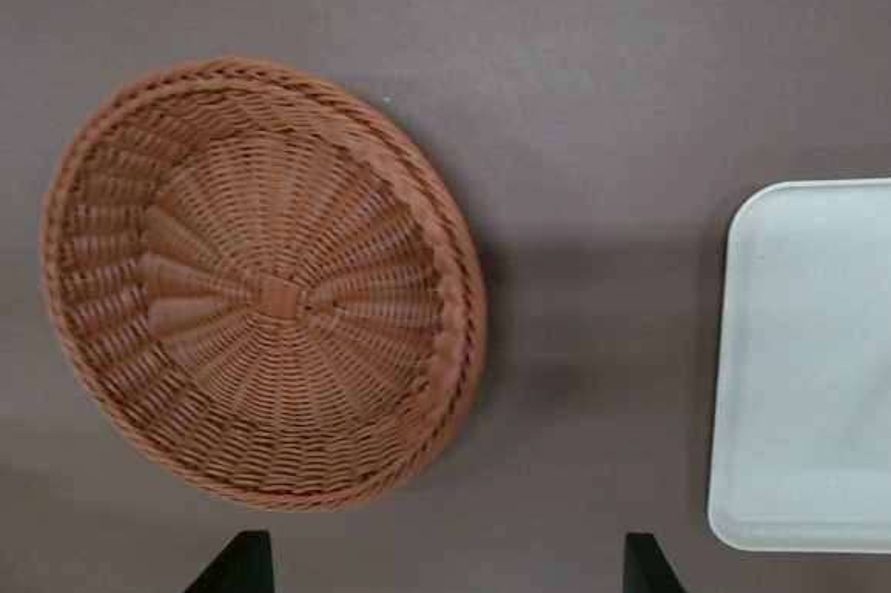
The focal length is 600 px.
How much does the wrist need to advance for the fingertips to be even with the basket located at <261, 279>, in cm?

26.0 cm

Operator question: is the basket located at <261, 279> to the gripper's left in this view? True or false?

True

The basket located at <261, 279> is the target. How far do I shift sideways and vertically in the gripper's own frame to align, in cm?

Left by 14.9 cm / up by 5.8 cm

